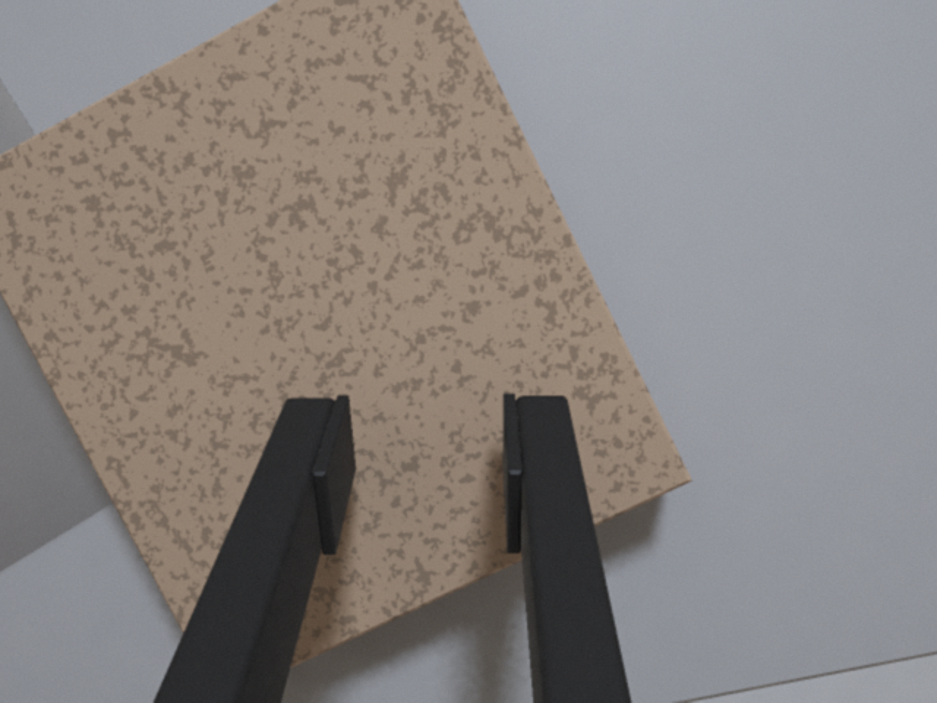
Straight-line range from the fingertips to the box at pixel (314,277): 1.5 in.
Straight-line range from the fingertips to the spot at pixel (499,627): 2.5 in.
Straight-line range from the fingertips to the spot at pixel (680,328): 2.5 in.
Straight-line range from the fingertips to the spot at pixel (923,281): 4.5 in.
